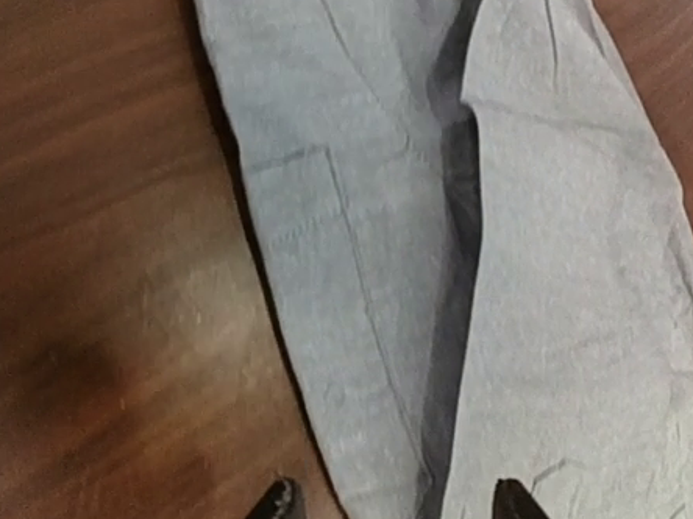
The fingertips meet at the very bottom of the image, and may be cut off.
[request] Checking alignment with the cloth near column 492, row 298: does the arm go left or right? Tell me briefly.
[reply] Right, that's it.
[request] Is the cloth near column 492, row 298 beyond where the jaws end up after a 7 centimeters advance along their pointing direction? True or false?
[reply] true
